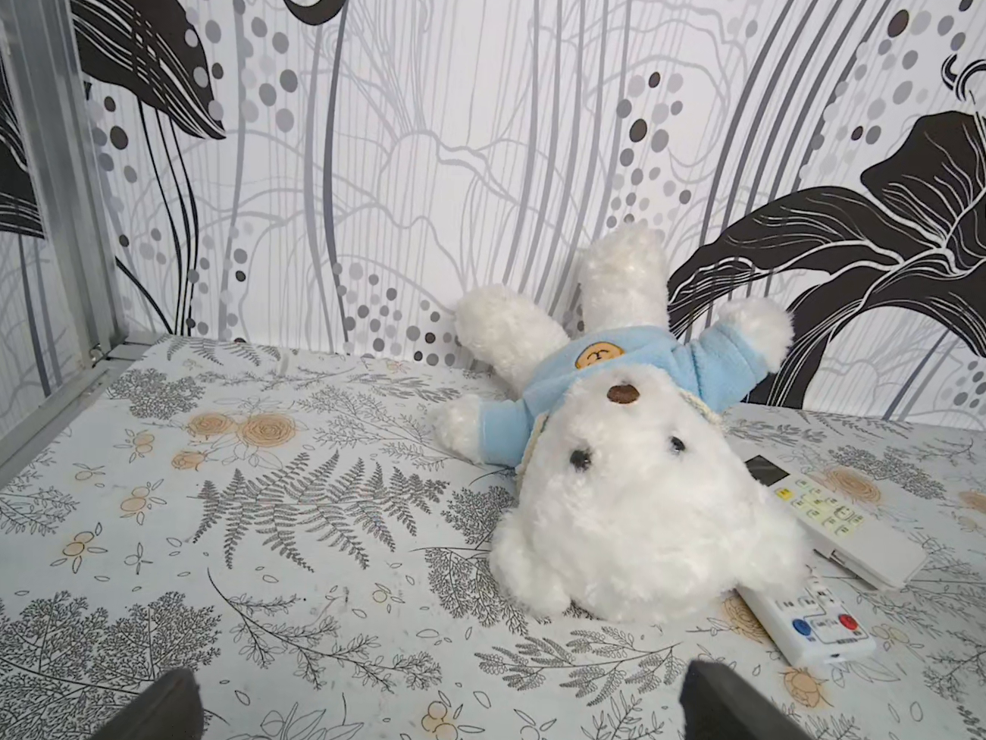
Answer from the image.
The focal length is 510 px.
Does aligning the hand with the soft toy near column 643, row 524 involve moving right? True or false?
true
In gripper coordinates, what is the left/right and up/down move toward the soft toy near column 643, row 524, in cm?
9.5 cm right, 6.8 cm down.
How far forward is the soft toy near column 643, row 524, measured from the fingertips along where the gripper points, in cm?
12.4 cm forward.
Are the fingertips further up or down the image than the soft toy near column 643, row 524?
Down.
